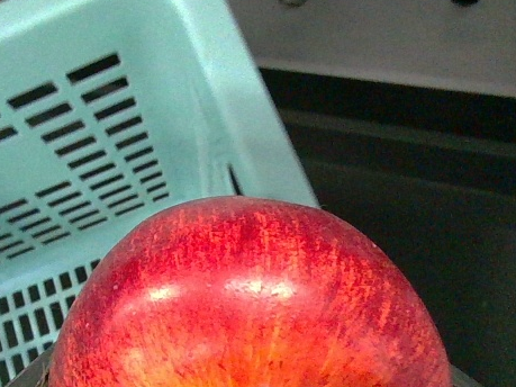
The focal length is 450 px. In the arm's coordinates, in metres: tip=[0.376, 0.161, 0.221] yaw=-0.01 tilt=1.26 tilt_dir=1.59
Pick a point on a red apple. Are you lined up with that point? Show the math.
Red apple: at (251, 368)
Going straight down, the gripper lands at: (237, 359)
Error right in the image ≈ 0.001 m
Error up in the image ≈ -0.021 m
Image right, in the arm's axes = (cos(yaw), sin(yaw)) = (cos(-0.01), sin(-0.01)) = (1.000, -0.010)
Image up, in the arm's axes = (-sin(yaw), cos(yaw)) = (0.010, 1.000)
Move = error right × image right + error up × image up = 0.001 × (1.000, -0.010) + (-0.021) × (0.010, 1.000) = (0.001, -0.021) m
Goal = tip + move = (0.376, 0.161) + (0.001, -0.021) = (0.377, 0.140) m
Distance to move = √(0.001² + (-0.021)²) = 0.021 m
Lined up (within 0.02 m)? 0.021 ≥ 0.02, so no
